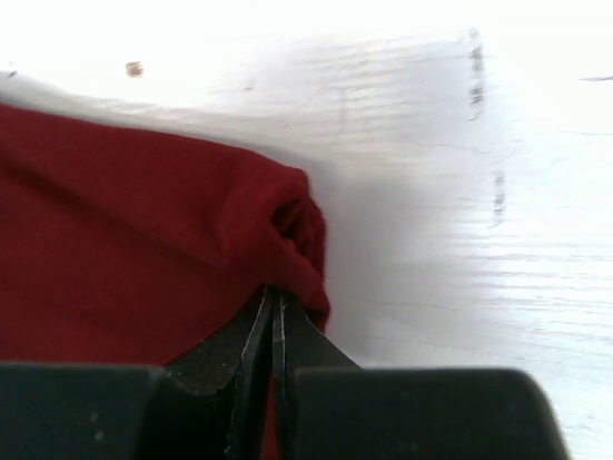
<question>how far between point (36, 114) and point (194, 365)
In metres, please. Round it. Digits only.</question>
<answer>0.13</answer>
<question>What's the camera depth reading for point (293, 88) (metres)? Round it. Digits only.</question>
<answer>0.14</answer>
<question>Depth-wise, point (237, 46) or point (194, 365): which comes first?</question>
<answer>point (194, 365)</answer>
